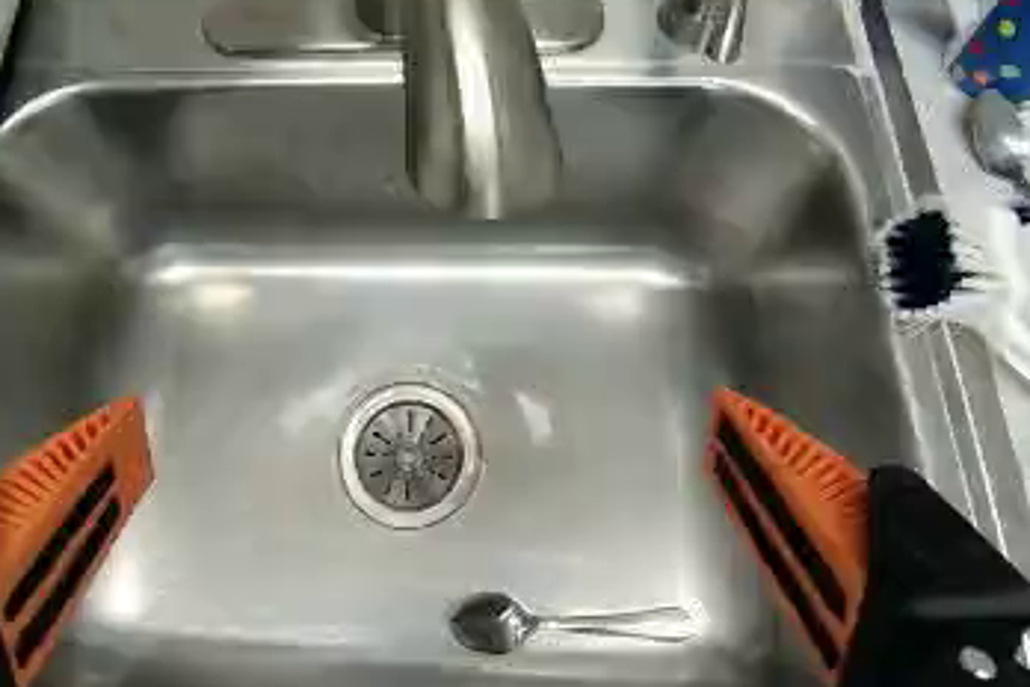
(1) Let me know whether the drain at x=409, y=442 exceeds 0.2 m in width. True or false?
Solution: False
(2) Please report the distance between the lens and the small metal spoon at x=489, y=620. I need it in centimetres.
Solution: 51.6 cm
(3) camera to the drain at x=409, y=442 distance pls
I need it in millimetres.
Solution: 580 mm
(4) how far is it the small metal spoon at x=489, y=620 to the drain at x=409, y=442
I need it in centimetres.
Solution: 14.2 cm
